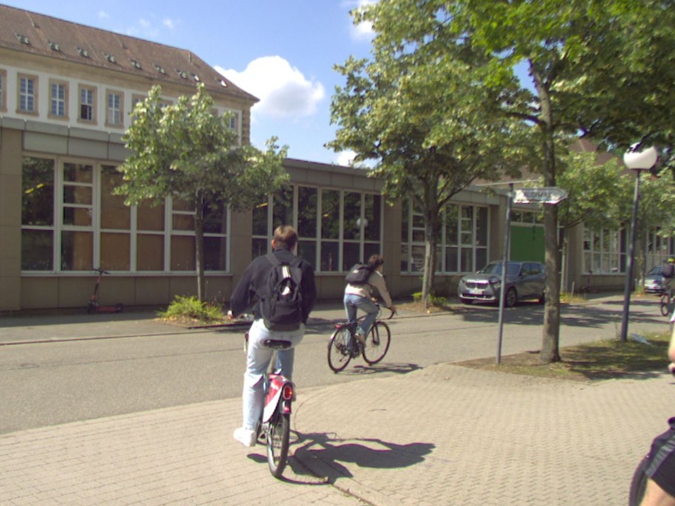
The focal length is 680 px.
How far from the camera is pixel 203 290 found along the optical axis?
2061 centimetres

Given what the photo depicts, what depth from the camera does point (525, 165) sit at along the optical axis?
66.0 ft

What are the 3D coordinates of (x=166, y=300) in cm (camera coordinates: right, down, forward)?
(-506, 136, 1955)

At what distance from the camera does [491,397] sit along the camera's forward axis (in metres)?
9.25

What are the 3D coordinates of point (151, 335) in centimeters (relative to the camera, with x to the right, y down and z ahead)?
(-442, 191, 1568)

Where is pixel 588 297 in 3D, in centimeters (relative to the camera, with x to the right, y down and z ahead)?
(1324, 234, 3918)

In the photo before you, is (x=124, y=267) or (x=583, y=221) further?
(x=583, y=221)

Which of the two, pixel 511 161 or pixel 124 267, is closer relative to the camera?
pixel 124 267

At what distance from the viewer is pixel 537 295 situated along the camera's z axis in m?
27.5

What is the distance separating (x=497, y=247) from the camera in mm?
32572

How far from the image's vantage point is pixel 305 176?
2334 cm

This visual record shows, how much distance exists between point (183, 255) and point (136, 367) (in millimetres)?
9675

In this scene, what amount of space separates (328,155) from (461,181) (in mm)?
4162

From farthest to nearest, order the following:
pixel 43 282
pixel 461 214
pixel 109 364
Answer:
1. pixel 461 214
2. pixel 43 282
3. pixel 109 364

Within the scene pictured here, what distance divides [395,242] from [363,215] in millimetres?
1755

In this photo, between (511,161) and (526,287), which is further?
(526,287)

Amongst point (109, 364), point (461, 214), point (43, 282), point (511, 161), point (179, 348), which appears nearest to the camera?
point (109, 364)

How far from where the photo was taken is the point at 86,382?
918cm

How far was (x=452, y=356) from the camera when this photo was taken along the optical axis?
45.8 ft

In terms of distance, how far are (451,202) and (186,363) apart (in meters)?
14.4

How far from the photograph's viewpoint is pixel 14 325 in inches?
626

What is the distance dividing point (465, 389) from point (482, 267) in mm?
23759

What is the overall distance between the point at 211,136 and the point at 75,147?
4.08m
